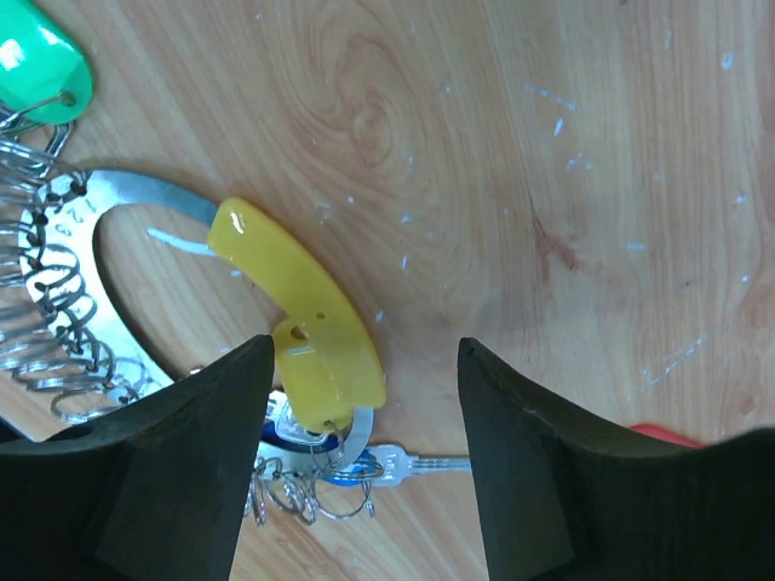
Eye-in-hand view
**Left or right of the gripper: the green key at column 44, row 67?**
That's left.

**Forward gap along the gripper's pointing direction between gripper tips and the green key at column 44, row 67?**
About 2.4 cm.

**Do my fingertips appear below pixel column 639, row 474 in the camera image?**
No.

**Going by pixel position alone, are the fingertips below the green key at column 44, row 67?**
Yes.

